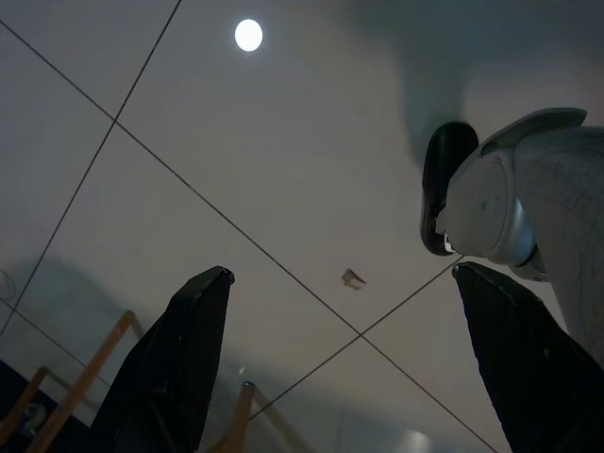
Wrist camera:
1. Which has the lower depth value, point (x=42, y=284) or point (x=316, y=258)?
The closer one is point (x=316, y=258).
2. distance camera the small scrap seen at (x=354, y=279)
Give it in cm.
It's about 67.8 cm away.
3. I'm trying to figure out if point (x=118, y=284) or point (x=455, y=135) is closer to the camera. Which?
It's point (x=455, y=135).
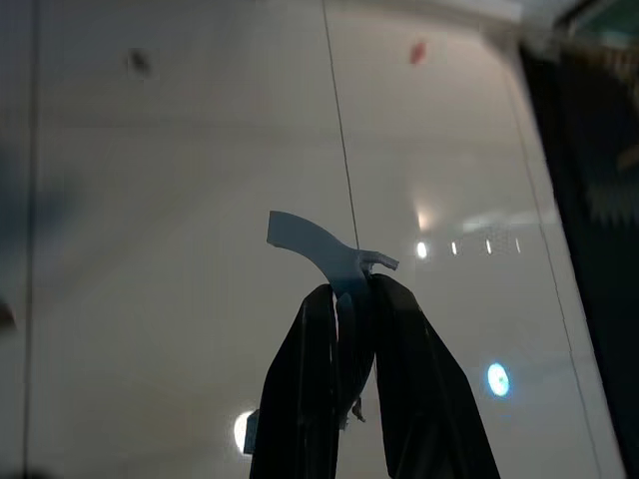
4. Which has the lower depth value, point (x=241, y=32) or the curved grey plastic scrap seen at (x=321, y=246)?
The closer one is the curved grey plastic scrap seen at (x=321, y=246).
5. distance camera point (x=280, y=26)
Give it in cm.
It's about 92.5 cm away.
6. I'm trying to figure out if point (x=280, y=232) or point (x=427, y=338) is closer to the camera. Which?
It's point (x=427, y=338).
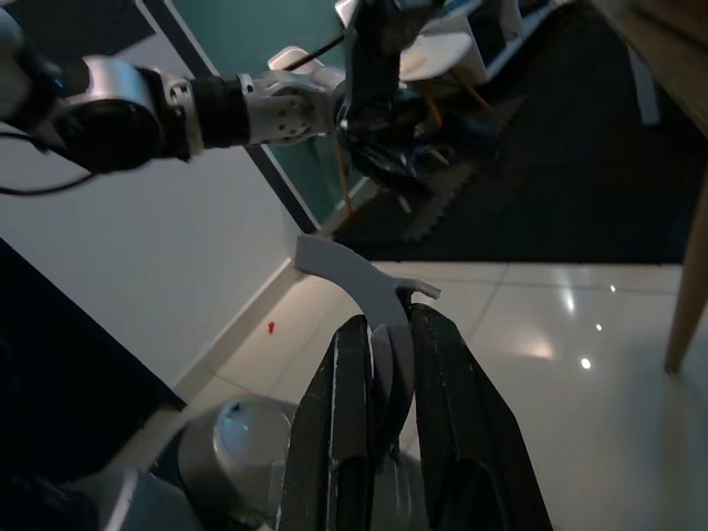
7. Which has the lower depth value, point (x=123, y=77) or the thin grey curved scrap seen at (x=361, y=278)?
The closer one is the thin grey curved scrap seen at (x=361, y=278).
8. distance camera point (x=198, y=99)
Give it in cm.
It's about 34.0 cm away.
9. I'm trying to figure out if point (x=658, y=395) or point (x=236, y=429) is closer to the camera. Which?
It's point (x=236, y=429).
